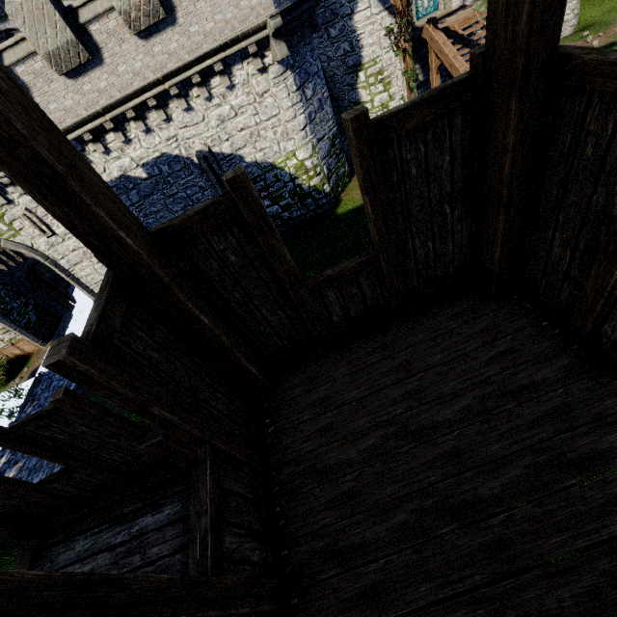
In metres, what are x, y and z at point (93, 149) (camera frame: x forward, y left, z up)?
(13.17, 9.20, 6.77)

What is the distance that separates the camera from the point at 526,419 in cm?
254

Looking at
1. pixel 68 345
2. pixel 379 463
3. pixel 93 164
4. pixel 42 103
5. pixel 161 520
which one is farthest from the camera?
pixel 93 164

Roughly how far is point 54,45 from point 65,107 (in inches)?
78.6

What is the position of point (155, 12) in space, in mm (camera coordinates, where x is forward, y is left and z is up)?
(10375, 5139, 9970)

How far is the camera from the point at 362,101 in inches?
733

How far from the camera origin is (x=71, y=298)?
68.8 feet

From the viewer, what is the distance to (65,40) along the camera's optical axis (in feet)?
33.4

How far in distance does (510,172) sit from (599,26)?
92.7 feet

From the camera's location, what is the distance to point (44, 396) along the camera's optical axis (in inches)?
619

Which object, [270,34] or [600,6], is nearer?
[270,34]

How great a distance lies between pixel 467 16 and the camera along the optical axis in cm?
1389

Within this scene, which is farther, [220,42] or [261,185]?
[261,185]

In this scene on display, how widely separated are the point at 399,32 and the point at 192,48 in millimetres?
8696

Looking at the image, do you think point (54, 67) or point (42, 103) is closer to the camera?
point (54, 67)

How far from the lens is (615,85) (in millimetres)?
1662

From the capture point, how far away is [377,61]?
1695 cm

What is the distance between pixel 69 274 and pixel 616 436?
68.2 feet

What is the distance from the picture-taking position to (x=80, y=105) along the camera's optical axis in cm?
1175

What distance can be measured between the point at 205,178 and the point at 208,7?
617cm

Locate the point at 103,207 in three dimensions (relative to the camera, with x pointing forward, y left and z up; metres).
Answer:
(1.86, 1.23, 0.61)

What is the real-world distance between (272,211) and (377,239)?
49.6ft

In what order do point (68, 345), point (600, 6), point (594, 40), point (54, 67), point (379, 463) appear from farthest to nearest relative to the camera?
point (600, 6), point (594, 40), point (54, 67), point (379, 463), point (68, 345)
